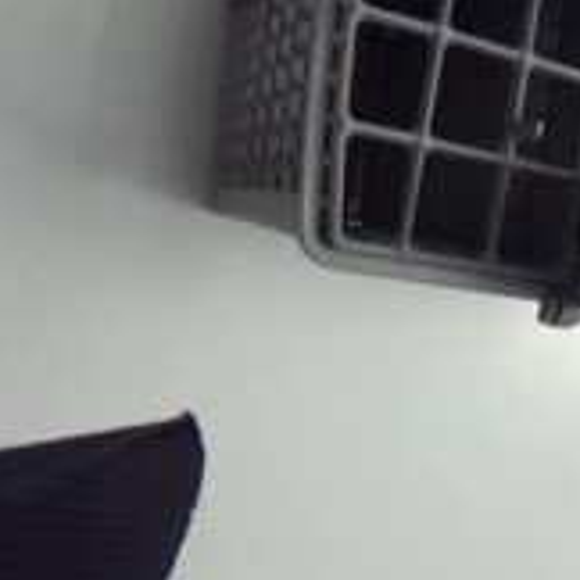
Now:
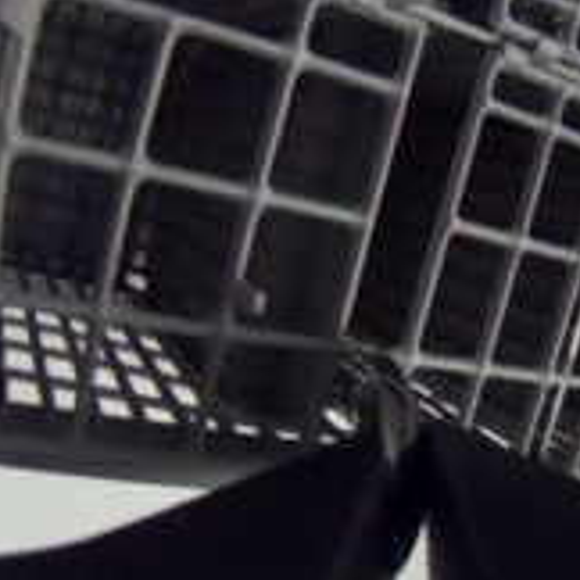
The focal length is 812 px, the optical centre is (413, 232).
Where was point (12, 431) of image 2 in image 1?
[355, 237]
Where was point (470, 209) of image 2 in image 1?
out of view
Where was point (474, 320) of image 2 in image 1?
out of view
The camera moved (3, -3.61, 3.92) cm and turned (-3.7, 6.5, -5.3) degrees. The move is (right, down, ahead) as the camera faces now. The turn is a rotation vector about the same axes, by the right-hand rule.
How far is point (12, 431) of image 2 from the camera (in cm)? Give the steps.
In image 1: (355, 237)
Lens distortion: too large to triangulate
Estimated depth ≈ 9.5 cm
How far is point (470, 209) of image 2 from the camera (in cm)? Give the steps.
In image 1: out of view, so can't triangulate
Estimated depth ≈ 13.2 cm
